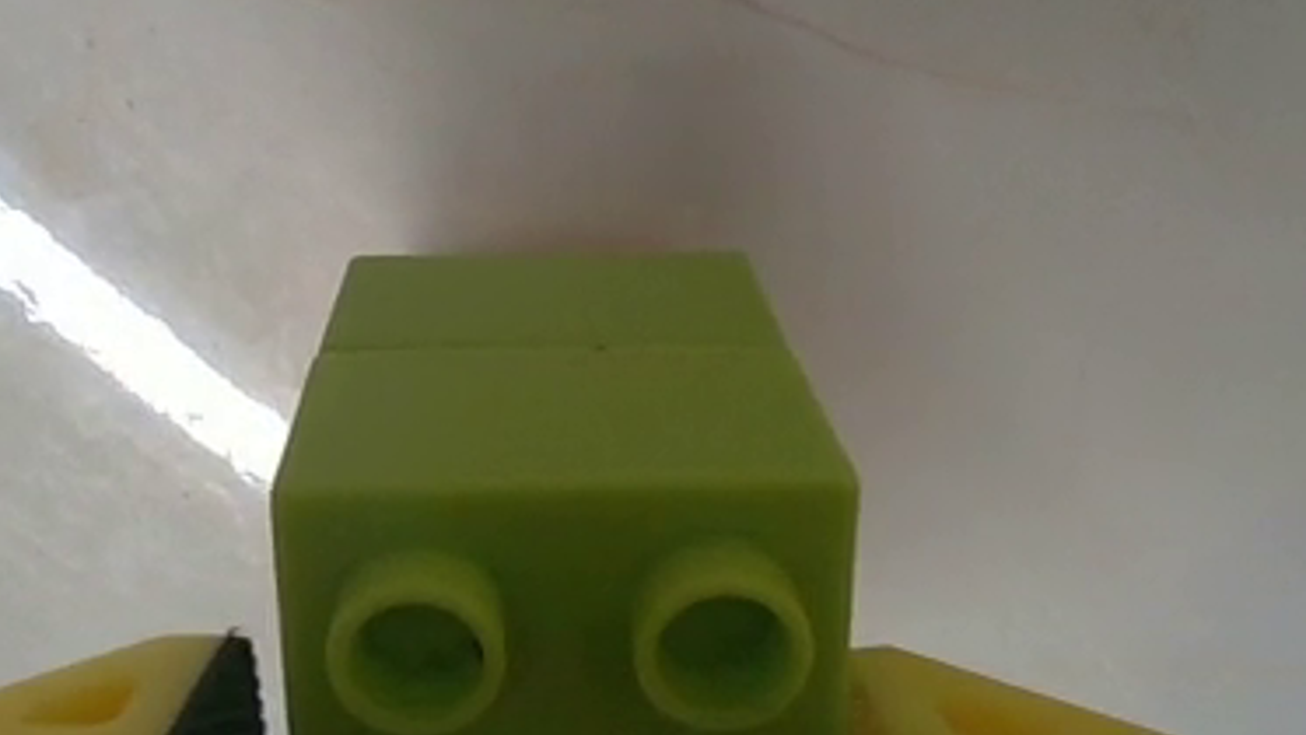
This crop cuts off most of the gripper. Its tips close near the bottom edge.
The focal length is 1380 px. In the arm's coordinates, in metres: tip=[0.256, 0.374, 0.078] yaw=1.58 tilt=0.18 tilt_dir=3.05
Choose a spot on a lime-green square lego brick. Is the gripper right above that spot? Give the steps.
Lime-green square lego brick: at (677, 299)
Where the gripper would land: (538, 702)
Error right in the image ≈ 0.011 m
Error up in the image ≈ 0.023 m
Image right, in the arm's axes = (cos(yaw), sin(yaw)) = (cos(1.58), sin(1.58)) = (-0.009, 1.000)
Image up, in the arm's axes = (-sin(yaw), cos(yaw)) = (-1.000, -0.009)
Move = error right × image right + error up × image up = 0.011 × (-0.009, 1.000) + 0.023 × (-1.000, -0.009) = (-0.023, 0.011) m
Goal = tip + move = (0.256, 0.374) + (-0.023, 0.011) = (0.233, 0.385) m
Length of the move = √((-0.023)² + 0.011²) = 0.025 m
Lined up (within 0.02 m)? 0.025 ≥ 0.02, so no
